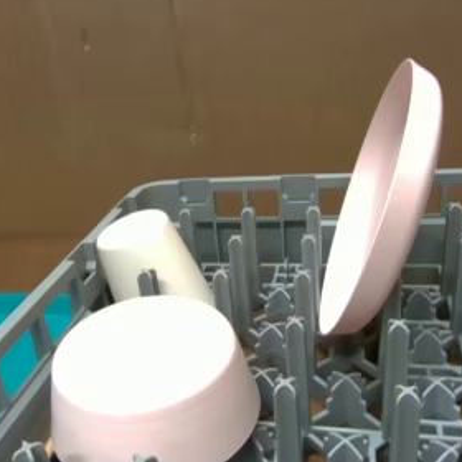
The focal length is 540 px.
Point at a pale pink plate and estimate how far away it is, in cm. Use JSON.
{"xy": [398, 183], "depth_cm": 25.5}
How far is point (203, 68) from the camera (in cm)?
56.3
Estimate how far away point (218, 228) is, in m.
0.50
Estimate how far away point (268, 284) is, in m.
0.48
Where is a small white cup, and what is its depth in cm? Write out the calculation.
Location: (139, 243)
Opposite edges: (110, 284), (188, 252)
Size in pixels = sqrt((188 - 110)^2 + (284 - 252)^2) = 84 px
Physical size: about 6.0 cm
Distance = focal length * physical size / size in pixels = 540 * 6.0 / 84 = 38.6 cm
